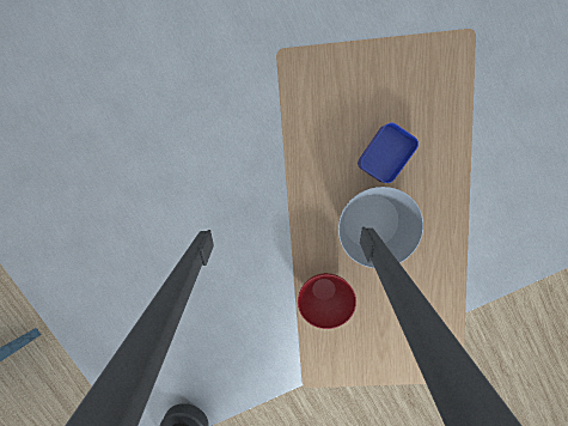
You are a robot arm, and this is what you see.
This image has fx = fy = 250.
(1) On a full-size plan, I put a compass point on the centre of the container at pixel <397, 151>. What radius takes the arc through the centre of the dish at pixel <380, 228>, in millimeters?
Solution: 110 mm.
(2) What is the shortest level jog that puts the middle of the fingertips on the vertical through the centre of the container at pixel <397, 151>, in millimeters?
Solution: 159 mm.
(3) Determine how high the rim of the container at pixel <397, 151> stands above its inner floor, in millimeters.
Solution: 19 mm.
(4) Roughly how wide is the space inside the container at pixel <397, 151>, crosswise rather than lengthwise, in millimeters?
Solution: 57 mm.
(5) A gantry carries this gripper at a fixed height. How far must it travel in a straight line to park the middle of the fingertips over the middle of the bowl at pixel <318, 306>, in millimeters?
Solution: 175 mm.
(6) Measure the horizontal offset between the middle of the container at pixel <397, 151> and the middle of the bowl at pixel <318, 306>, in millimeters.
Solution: 246 mm.
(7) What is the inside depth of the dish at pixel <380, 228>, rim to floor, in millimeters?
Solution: 47 mm.
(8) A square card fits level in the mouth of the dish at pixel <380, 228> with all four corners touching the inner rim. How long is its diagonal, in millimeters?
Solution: 119 mm.
